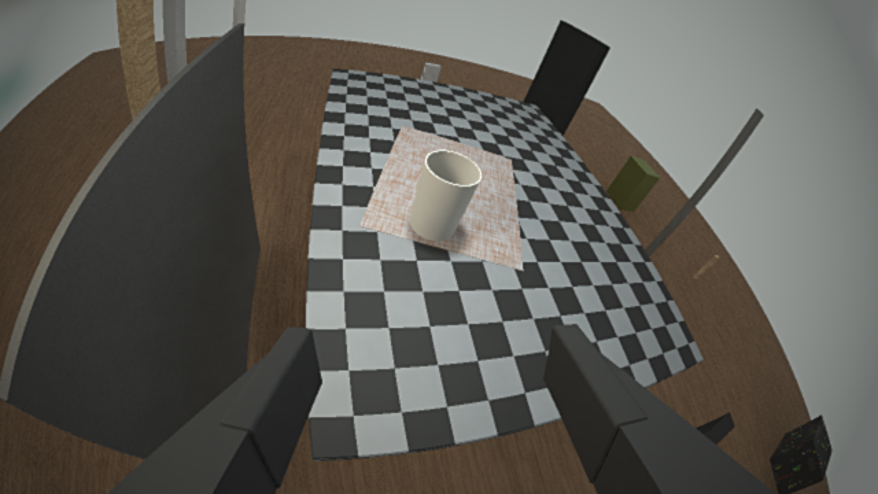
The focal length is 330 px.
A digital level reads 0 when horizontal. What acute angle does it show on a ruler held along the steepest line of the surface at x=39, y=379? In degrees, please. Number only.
90
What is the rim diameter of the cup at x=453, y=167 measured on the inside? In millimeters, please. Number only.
85
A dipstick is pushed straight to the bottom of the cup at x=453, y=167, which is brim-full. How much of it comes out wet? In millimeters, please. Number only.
120
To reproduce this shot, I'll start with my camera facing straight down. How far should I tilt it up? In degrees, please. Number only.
44
